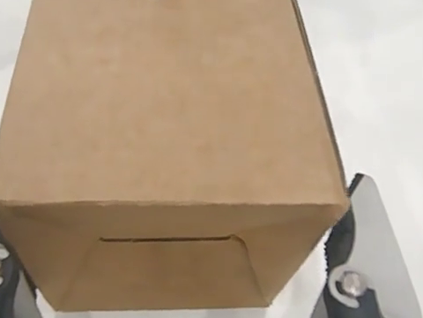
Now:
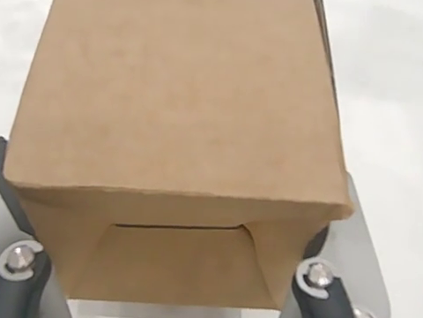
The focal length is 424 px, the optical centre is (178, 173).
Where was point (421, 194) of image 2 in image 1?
[361, 130]
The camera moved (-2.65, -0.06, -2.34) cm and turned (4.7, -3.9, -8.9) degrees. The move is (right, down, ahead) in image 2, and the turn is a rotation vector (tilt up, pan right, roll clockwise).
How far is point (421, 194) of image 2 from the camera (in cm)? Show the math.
Match in image 1: (361, 130)
Lens distortion: too large to triangulate
Depth: about 22.8 cm
